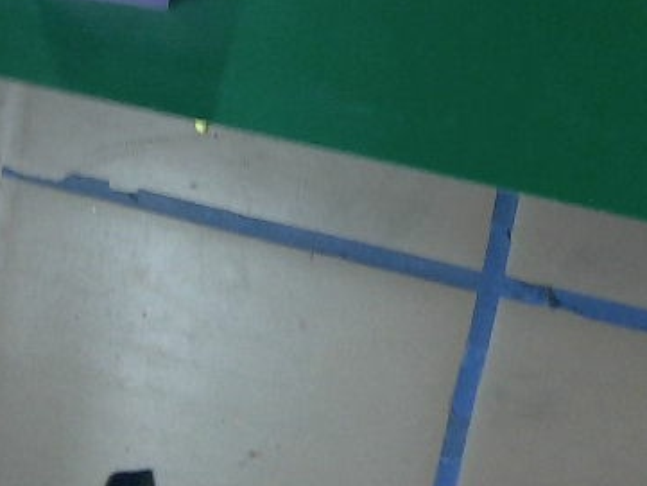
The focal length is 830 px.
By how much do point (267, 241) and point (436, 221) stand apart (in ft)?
0.265

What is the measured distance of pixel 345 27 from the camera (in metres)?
0.298

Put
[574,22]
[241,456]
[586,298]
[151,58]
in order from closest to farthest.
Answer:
[574,22], [151,58], [586,298], [241,456]

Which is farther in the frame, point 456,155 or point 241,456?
point 241,456

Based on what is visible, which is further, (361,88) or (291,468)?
(291,468)

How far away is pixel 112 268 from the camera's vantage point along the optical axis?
41.9 cm

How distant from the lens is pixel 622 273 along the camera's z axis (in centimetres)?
35.7

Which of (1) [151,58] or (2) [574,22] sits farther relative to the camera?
(1) [151,58]

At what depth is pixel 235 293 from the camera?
404mm

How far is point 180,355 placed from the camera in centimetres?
41.7

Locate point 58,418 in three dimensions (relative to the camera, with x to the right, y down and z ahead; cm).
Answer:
(-13.7, 9.0, 44.0)

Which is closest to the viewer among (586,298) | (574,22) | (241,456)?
(574,22)

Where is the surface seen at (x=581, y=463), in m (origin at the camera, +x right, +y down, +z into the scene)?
(0.115, 0.098, 0.375)

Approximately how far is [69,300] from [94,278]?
0.061ft

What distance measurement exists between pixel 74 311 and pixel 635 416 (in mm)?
273

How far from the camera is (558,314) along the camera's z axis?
36.7 centimetres

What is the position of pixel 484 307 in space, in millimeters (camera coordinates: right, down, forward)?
(73, 29, 375)

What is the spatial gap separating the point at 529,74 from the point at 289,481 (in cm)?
23.4

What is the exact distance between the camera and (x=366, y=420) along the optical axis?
15.67 inches

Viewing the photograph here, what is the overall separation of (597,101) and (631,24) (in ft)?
0.092

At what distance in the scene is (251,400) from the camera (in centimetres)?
41.1

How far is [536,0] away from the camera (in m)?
0.280

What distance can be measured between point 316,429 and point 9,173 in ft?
0.659
